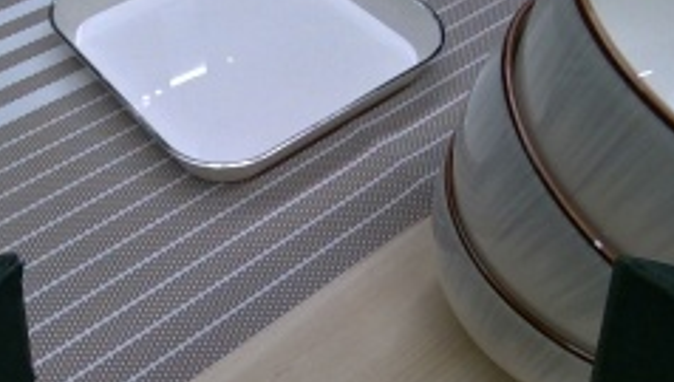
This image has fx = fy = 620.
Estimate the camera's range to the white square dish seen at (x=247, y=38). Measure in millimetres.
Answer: 317
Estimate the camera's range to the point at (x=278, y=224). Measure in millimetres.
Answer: 250
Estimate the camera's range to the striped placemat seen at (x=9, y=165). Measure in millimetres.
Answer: 253
